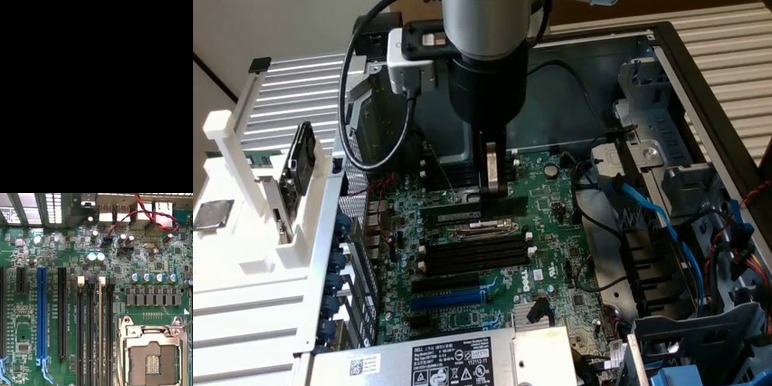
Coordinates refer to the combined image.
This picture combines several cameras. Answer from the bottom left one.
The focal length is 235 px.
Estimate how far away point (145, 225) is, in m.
0.24
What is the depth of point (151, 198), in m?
0.22
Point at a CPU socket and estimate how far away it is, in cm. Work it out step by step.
Position in the image: (154, 366)
Edges: (117, 363), (187, 364)
Span in the image = √((187 - 117)² + (364 - 363)²) = 70 px
Physical span ≈ 7.7 cm
Distance = focal length × physical span / span in the image = 235 × 7.7 / 70 = 25.9 cm
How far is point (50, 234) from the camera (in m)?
0.24
